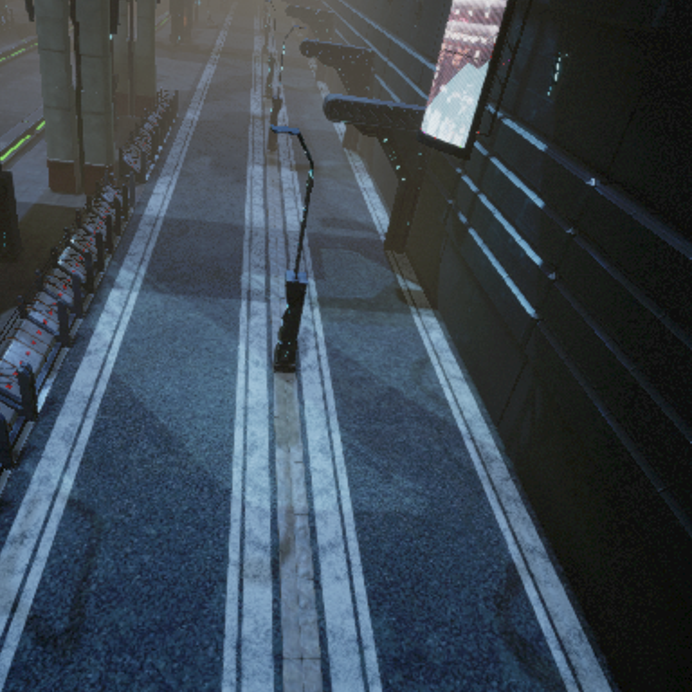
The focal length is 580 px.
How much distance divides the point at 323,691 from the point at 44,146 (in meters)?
23.3

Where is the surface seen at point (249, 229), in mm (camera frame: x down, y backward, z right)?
(-4158, -19940, -3444)

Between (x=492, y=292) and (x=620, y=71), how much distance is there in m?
5.22

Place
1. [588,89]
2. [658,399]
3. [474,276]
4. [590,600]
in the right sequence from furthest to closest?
1. [474,276]
2. [588,89]
3. [590,600]
4. [658,399]

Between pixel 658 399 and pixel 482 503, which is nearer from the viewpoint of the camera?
pixel 658 399

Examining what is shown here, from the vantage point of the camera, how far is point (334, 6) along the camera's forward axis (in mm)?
42148

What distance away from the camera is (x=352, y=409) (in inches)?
519

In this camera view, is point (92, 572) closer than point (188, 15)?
Yes

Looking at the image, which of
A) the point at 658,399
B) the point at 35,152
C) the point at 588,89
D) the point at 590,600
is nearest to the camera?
the point at 658,399

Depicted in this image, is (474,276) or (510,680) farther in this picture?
(474,276)

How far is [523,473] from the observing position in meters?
12.3

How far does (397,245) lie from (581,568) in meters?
12.7

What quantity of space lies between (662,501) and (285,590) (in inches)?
222

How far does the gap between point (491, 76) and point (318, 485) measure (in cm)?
1015

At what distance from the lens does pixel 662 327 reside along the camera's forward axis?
8429 millimetres

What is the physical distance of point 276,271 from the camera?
17779 mm

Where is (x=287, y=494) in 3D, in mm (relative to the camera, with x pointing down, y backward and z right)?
(2724, -10869, -1124)

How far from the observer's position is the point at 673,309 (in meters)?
8.27

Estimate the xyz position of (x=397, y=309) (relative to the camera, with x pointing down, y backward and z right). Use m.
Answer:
(-1.16, -17.28, 1.48)

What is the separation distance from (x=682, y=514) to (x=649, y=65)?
22.2 feet

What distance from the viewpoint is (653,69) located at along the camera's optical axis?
9.21 metres

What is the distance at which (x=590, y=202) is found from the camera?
33.4 ft

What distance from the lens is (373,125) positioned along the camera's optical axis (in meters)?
17.7
